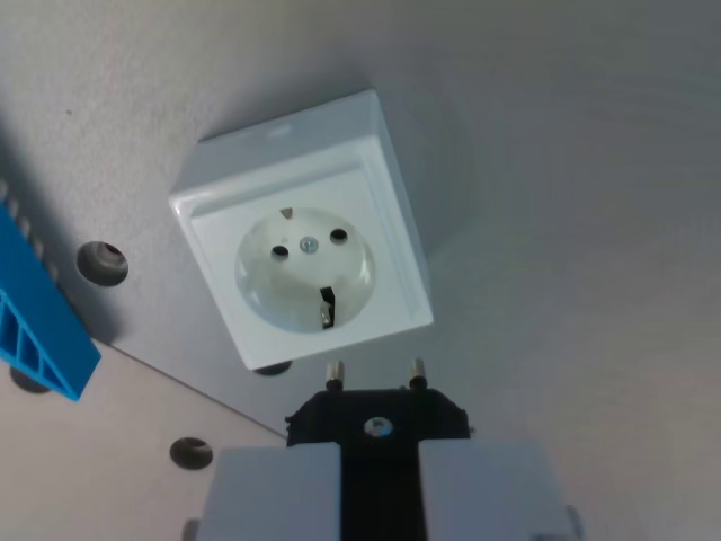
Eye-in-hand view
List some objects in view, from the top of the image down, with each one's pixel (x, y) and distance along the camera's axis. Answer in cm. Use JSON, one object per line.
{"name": "white power socket", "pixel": [300, 229], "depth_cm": 20.6}
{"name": "blue plastic part", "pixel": [41, 336], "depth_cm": 22.9}

